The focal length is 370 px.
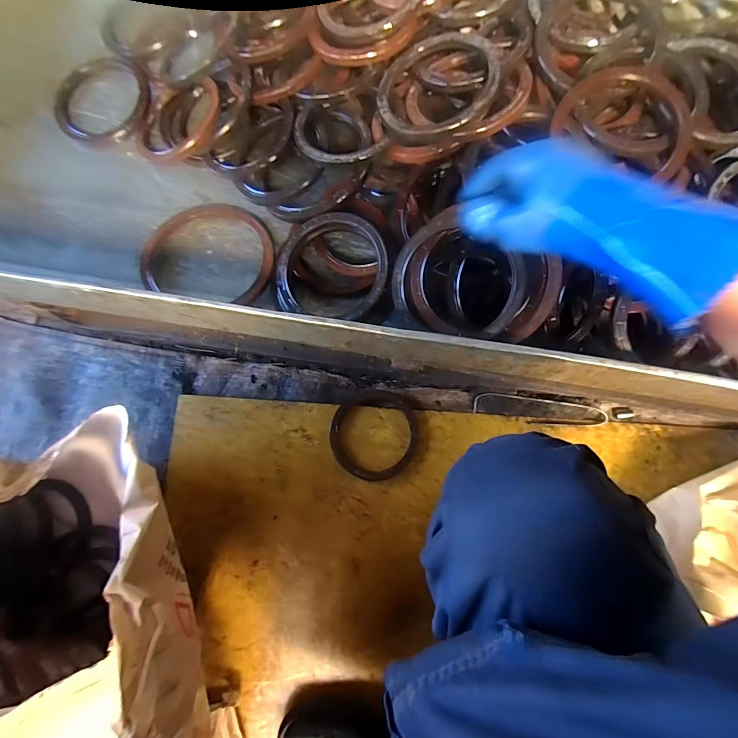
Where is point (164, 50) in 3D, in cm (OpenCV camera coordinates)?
(-33.5, -52.3, 60.4)

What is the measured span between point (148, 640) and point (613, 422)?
27.55 inches

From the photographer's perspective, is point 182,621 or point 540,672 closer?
point 540,672

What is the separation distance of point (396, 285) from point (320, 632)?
53.1 cm

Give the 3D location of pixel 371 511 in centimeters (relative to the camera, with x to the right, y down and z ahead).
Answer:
(0.5, 22.8, 59.1)

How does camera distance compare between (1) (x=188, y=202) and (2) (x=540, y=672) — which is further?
(1) (x=188, y=202)

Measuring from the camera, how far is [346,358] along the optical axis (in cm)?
63.5

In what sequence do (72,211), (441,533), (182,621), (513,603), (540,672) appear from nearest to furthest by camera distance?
(540,672) < (513,603) < (441,533) < (182,621) < (72,211)

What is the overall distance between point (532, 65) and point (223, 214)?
0.468m

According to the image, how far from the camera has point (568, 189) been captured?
0.266 metres

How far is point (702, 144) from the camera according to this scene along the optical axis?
1.478 feet

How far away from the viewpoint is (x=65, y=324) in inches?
25.07

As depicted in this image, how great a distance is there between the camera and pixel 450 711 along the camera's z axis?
0.185 metres

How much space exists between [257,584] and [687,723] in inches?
22.59

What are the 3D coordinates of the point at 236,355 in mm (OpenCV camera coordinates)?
(-229, -24, 640)

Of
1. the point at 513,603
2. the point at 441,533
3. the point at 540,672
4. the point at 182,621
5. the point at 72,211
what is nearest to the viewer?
the point at 540,672

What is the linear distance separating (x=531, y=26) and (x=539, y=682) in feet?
2.218

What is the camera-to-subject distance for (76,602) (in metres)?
0.538

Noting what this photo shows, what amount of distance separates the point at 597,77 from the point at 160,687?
794mm

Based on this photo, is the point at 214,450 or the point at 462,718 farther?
the point at 214,450

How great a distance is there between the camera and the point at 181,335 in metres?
0.627

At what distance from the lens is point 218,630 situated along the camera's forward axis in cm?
56.2

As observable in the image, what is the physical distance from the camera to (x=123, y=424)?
1.495 feet
